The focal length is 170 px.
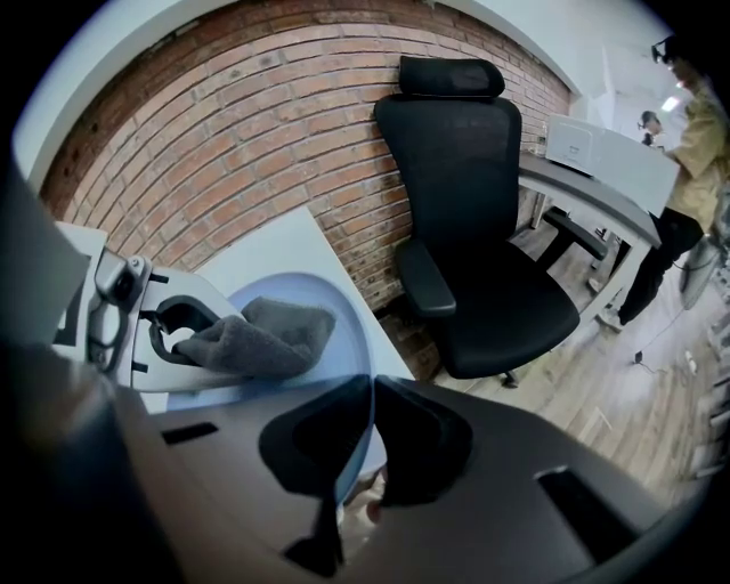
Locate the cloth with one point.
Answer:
(256, 334)

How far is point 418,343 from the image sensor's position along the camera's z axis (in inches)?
36.46

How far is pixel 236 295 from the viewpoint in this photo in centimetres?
19.8

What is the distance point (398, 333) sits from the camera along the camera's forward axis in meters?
0.99

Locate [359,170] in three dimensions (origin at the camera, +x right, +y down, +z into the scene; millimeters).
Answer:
(-33, -396, 499)

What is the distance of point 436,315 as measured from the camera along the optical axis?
0.983ft

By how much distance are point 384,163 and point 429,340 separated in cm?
87.2

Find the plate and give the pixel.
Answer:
(347, 332)

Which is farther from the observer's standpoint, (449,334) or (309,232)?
(449,334)

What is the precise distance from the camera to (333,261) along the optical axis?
0.823 feet

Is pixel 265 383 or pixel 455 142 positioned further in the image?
pixel 455 142

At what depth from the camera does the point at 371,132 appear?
1.416 feet

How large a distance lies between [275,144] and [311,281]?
461 millimetres

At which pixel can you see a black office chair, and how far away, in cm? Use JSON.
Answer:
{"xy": [478, 250], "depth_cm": 61.4}

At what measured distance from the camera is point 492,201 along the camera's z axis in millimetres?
498

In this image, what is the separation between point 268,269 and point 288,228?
0.16 meters

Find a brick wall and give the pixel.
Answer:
[228,149]

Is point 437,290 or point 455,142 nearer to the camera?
point 437,290

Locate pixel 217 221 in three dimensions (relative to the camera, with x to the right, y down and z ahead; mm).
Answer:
(-461, -209, 399)

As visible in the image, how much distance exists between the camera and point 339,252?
0.67m

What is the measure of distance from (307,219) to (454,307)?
391 millimetres
